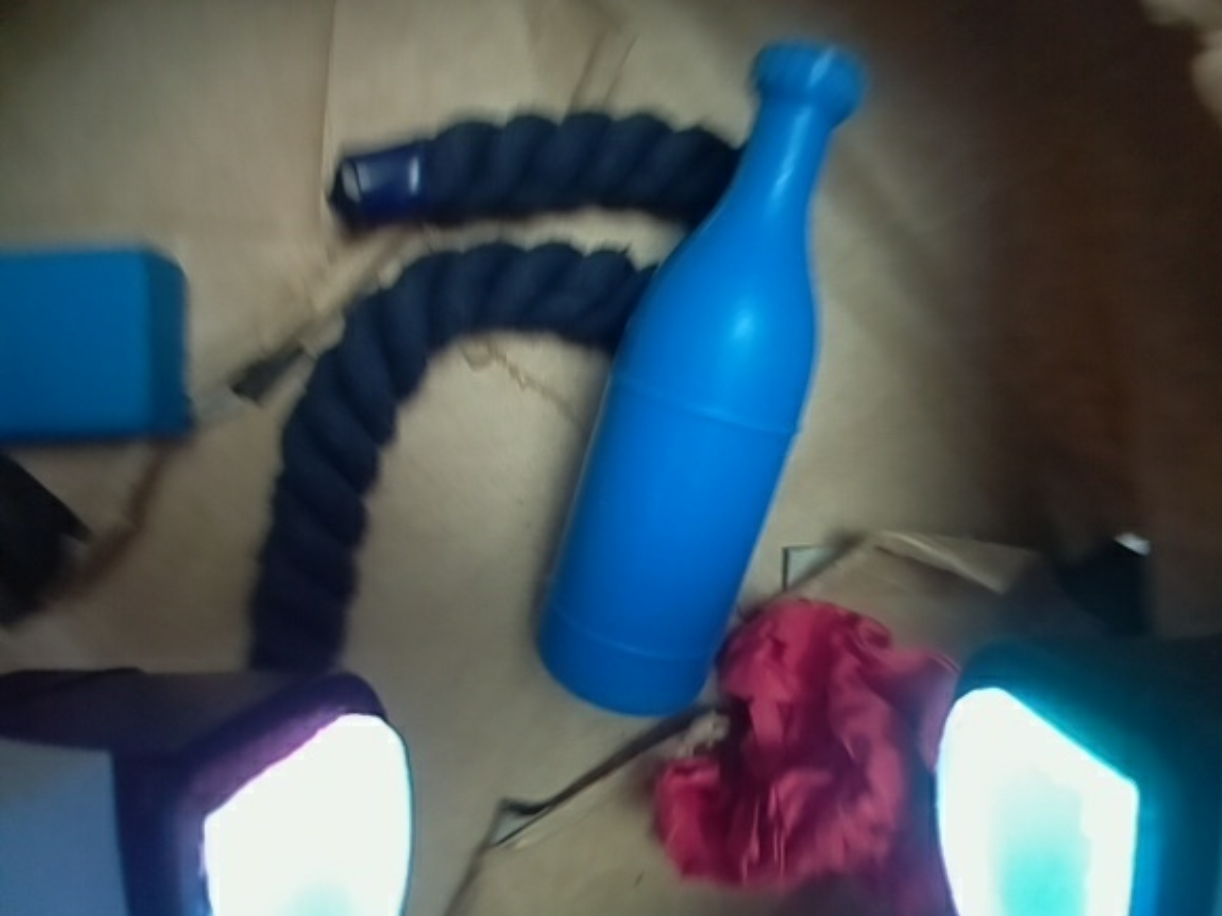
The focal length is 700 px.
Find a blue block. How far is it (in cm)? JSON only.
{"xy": [85, 340], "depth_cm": 10.3}
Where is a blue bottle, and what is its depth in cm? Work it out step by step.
Pixel: (695, 425)
Opposite edges: (608, 711), (816, 44)
Apparent size = √((816 - 608)² + (711 - 44)²) = 699 px
True size ≈ 11.3 cm
Depth = focal length × true size / apparent size = 700 × 11.3 / 699 = 11.3 cm
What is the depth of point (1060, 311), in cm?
14.6
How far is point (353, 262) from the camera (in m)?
0.129
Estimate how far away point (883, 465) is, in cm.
15.8
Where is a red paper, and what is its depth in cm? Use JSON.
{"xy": [813, 748], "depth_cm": 12.5}
